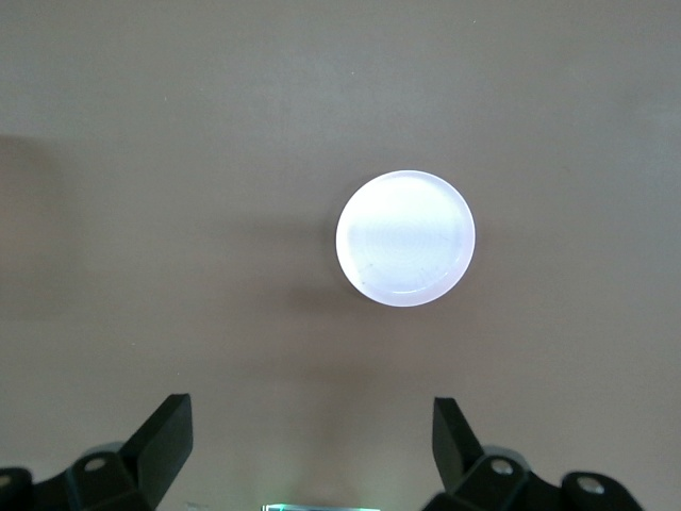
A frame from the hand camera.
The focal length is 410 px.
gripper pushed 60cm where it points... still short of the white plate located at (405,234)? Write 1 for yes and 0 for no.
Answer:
0
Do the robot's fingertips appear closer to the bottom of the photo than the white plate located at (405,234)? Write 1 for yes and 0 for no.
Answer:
1.
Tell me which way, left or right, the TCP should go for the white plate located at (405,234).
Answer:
Right.
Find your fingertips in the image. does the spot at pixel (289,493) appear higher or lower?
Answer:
Lower.
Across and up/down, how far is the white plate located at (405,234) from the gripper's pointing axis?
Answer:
10.0cm to the right / 4.4cm up.
